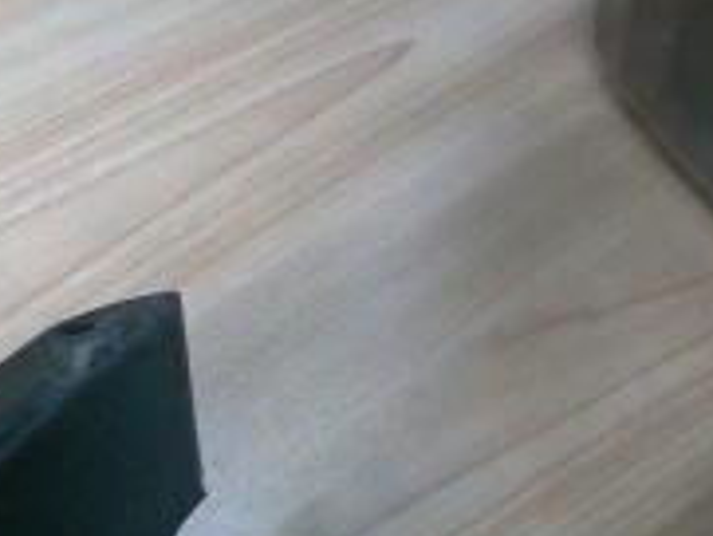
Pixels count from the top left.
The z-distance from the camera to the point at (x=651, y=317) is 132mm.
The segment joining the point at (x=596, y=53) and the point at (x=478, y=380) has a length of 70mm.
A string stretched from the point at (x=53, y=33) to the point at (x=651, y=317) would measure 119mm.
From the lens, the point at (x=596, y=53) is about 159mm away.
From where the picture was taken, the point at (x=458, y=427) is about 126mm away.
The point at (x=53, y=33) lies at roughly 170mm from the camera.
